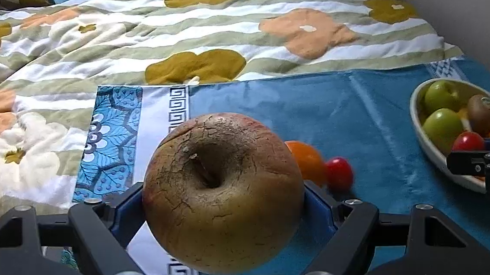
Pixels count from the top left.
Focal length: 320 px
Edge to edge, the big brownish cracked apple spans 0.064 meters.
Between the orange @ x=312, y=166 and the big brownish cracked apple, the more distant from the lens is the orange.
The small red tomato @ x=338, y=170 appears at a camera distance of 0.304 meters.
The segment joining the big brownish cracked apple @ x=223, y=185 and the small red tomato @ x=338, y=170 has a length of 0.221 meters.
